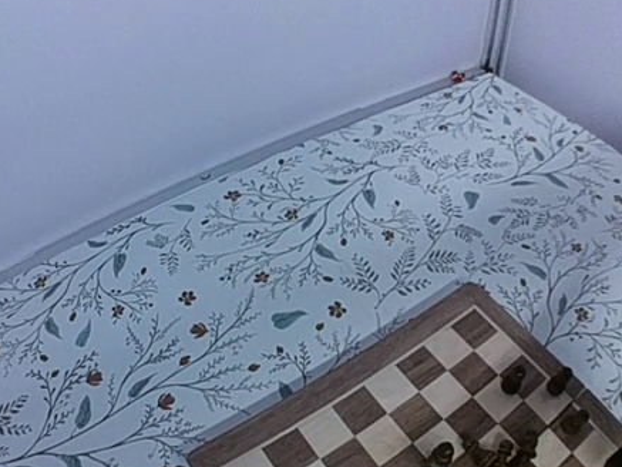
the surface at (245,430) z-depth	33.6 centimeters
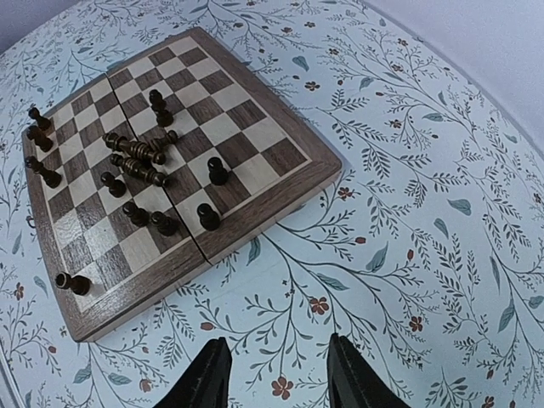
the surface at (508,172) z-depth	28.0 centimeters
